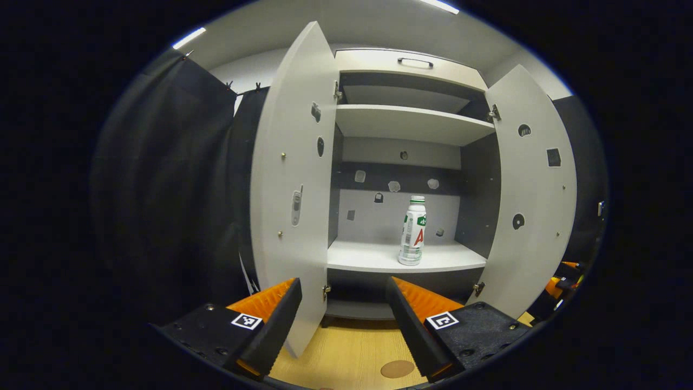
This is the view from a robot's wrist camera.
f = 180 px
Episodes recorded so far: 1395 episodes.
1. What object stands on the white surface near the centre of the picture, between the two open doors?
A bottle with a green cap
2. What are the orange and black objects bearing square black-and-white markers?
They are the fingers of a gripper.
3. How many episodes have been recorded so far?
So far, 1395 episodes have been recorded.
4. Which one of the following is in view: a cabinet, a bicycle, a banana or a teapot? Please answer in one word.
Cabinet
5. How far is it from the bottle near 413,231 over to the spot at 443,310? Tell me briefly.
Roughly 34.1 centimeters in a straight line.
